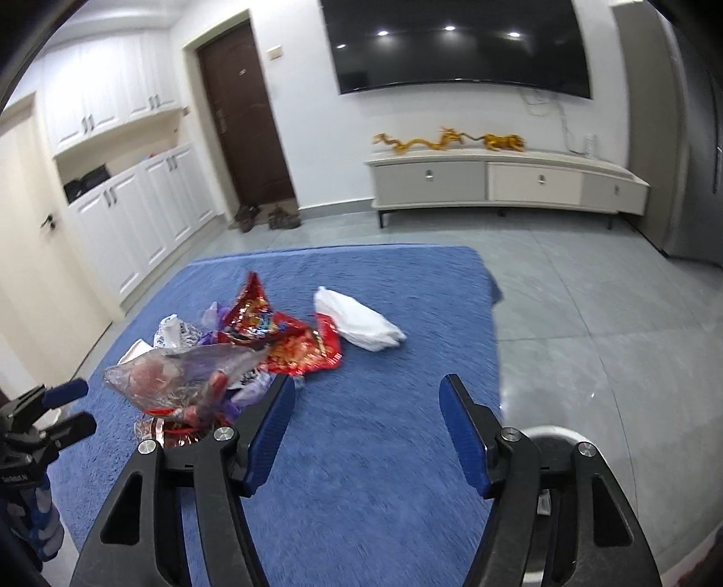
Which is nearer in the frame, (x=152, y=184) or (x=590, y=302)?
(x=590, y=302)

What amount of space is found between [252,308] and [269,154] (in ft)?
8.299

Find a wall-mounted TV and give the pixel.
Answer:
(457, 40)

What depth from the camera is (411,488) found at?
161 mm

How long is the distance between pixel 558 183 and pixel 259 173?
8.189ft

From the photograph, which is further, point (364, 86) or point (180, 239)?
point (180, 239)

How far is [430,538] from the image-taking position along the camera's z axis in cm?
13.0

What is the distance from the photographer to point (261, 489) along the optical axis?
17.1 cm

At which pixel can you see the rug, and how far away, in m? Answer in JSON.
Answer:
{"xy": [361, 473], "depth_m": 0.175}

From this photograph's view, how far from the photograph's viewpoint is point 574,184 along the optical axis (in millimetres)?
1131

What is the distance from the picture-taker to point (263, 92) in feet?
5.902

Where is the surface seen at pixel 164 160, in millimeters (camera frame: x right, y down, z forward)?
(-1786, -1295, 1708)

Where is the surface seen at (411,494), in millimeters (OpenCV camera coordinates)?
(30, 127, 158)

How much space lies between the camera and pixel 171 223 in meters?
1.929

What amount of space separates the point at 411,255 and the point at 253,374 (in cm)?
26.0

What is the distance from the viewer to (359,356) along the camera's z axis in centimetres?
26.3

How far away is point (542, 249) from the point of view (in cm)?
115.1

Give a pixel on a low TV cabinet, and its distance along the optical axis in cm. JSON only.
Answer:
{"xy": [497, 180], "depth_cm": 125.4}

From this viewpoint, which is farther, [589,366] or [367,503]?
[589,366]

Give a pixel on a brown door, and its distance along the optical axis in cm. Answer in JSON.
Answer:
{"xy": [244, 118], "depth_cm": 197.8}

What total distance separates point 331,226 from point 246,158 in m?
1.433

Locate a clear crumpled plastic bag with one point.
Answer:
(180, 375)

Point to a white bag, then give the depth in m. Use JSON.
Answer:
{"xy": [361, 323], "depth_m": 0.260}
